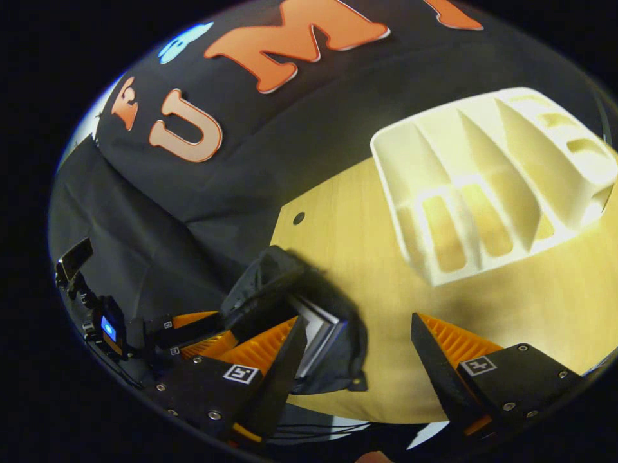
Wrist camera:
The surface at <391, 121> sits 0.443m from the camera.
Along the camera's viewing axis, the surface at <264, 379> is 0.071m out.
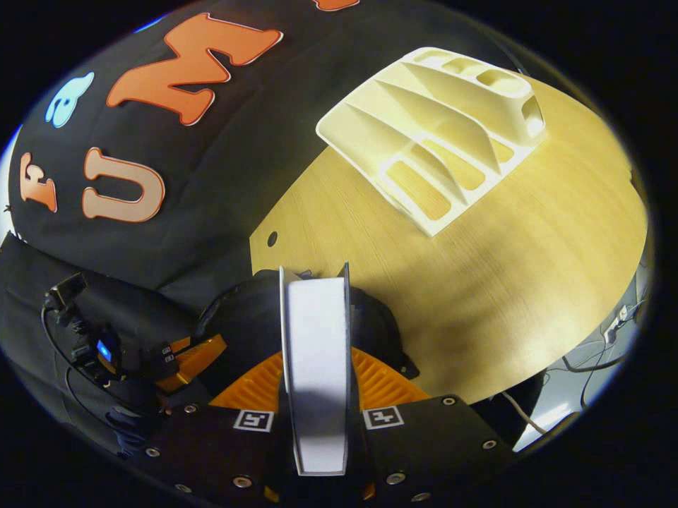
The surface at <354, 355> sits 0.122m from the camera.
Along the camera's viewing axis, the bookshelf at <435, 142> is 0.368m out.
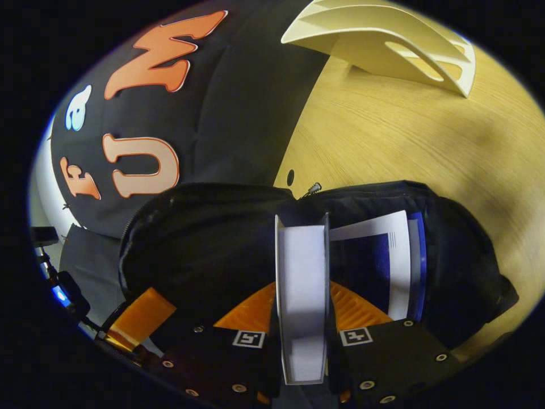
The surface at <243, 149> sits 0.573m from the camera.
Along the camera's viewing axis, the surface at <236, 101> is 0.434m out.
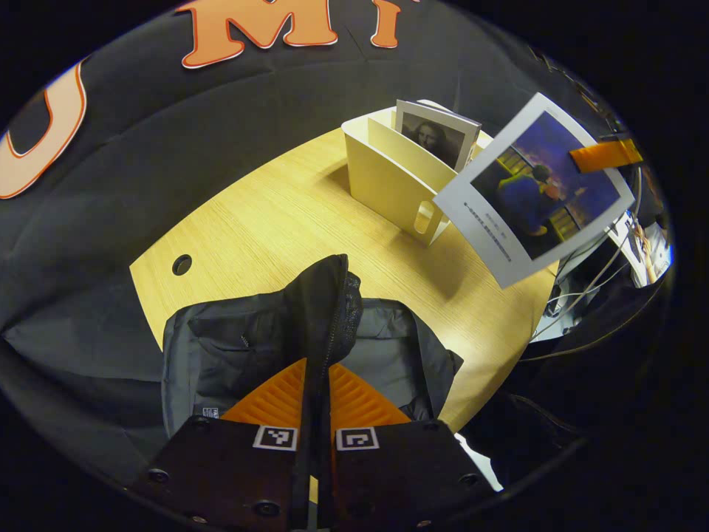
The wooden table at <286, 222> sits 0.486m from the camera.
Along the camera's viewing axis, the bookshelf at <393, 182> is 0.384m out.
